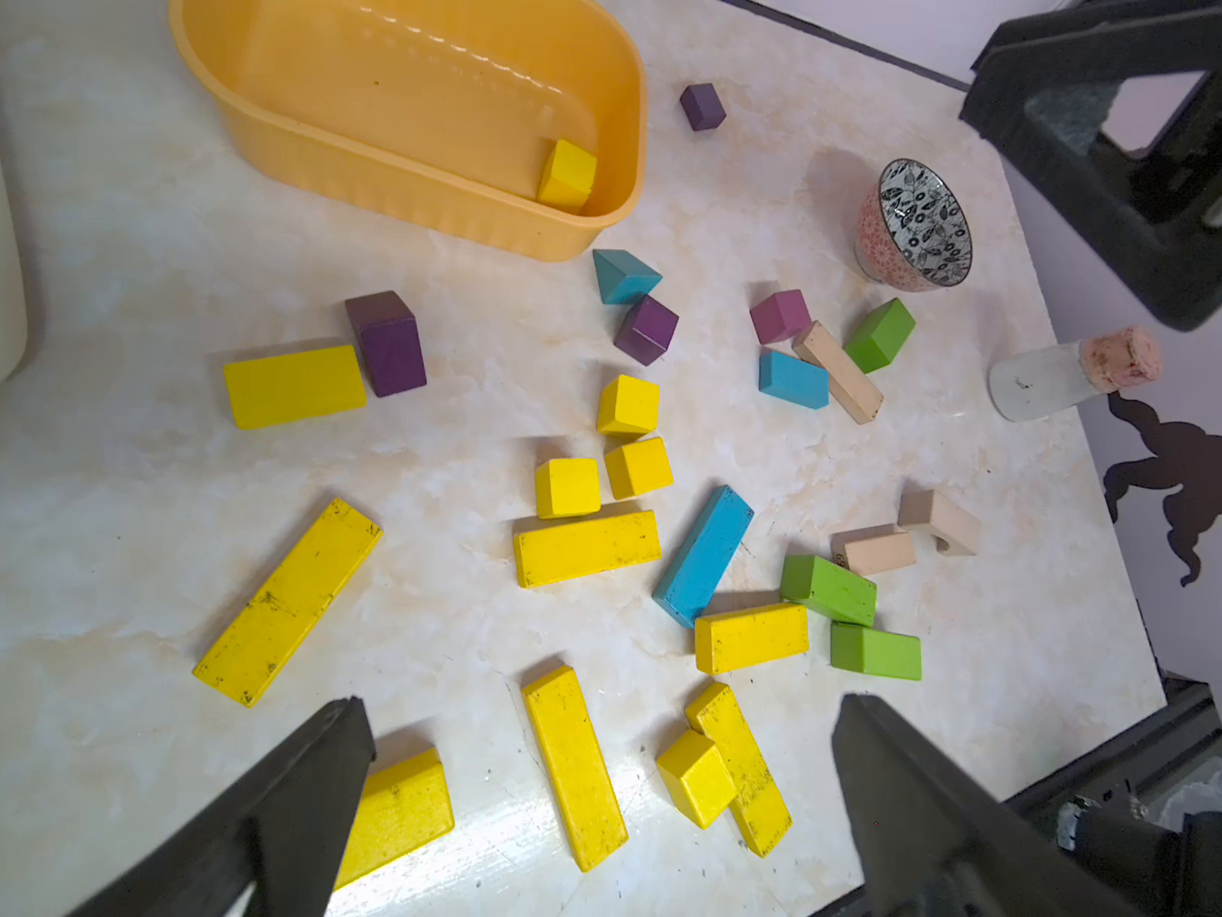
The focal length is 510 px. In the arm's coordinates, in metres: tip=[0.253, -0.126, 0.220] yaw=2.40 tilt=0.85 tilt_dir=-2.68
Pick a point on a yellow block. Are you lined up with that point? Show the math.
Yellow block: at (249, 657)
Spot straight below the gripper: (455, 651)
Error right in the image ≈ -0.093 m
Error up in the image ≈ 0.001 m
Image right, in the arm's axes = (cos(yaw), sin(yaw)) = (cos(2.40), sin(2.40)) = (-0.737, 0.675)
Image up, in the arm's axes = (-sin(yaw), cos(yaw)) = (-0.675, -0.737)
Move = error right · image right + error up · image up = -0.093 · (-0.737, 0.675) + 0.001 · (-0.675, -0.737) = (0.068, -0.064) m
Target = tip + move = (0.253, -0.126) + (0.068, -0.064) = (0.321, -0.190) m
Length of the move = √(0.068² + (-0.064)²) = 0.093 m
Lined up (within 0.02 m)? 0.093 ≥ 0.02, so no
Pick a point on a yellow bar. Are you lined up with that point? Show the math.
Yellow bar: at (763, 819)
Spot straight below the gripper: (455, 651)
Error right in the image ≈ 0.191 m
Error up in the image ≈ -0.096 m
Image right, in the arm's axes = (cos(yaw), sin(yaw)) = (cos(2.40), sin(2.40)) = (-0.737, 0.675)
Image up, in the arm's axes = (-sin(yaw), cos(yaw)) = (-0.675, -0.737)
Move = error right · image right + error up · image up = 0.191 · (-0.737, 0.675) + (-0.096) · (-0.675, -0.737) = (-0.076, 0.200) m
Target = tip + move = (0.253, -0.126) + (-0.076, 0.200) = (0.177, 0.074) m
Length of the move = √((-0.076)² + 0.200²) = 0.214 m
Lined up (within 0.02 m)? 0.214 ≥ 0.02, so no
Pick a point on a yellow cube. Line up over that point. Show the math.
Yellow cube: at (692, 766)
Spot straight below the gripper: (455, 651)
Error right in the image ≈ 0.133 m
Error up in the image ≈ -0.059 m
Image right, in the arm's axes = (cos(yaw), sin(yaw)) = (cos(2.40), sin(2.40)) = (-0.737, 0.675)
Image up, in the arm's axes = (-sin(yaw), cos(yaw)) = (-0.675, -0.737)
Move = error right · image right + error up · image up = 0.133 · (-0.737, 0.675) + (-0.059) · (-0.675, -0.737) = (-0.058, 0.133) m
Target = tip + move = (0.253, -0.126) + (-0.058, 0.133) = (0.195, 0.007) m
Length of the move = √((-0.058)² + 0.133²) = 0.145 m
Lined up before moving (within 0.02 m)? 0.145 ≥ 0.02, so no
